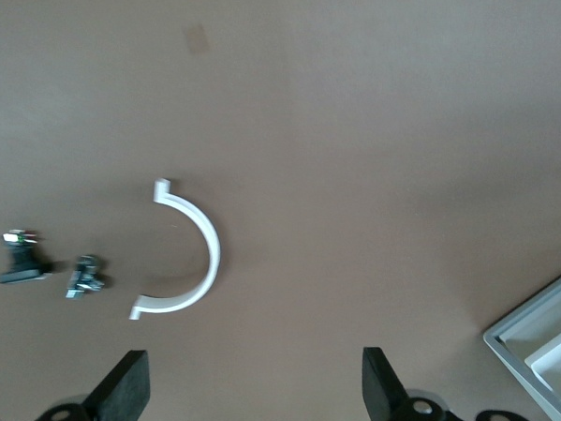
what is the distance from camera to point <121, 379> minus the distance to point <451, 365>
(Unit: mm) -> about -433 mm
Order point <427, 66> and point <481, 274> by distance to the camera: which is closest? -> point <427, 66>
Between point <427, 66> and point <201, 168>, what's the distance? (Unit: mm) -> about 296 mm
